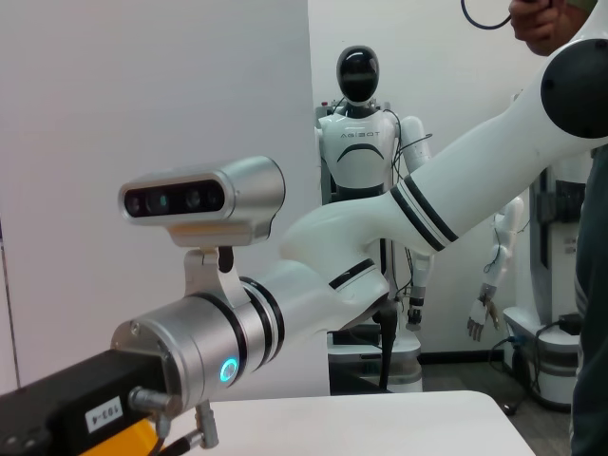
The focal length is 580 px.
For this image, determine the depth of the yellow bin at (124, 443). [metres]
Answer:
0.45 meters
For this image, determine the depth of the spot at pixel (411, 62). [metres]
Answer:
2.59 meters
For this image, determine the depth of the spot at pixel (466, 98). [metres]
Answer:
2.62 meters
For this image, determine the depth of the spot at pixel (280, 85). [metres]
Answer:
0.71 meters
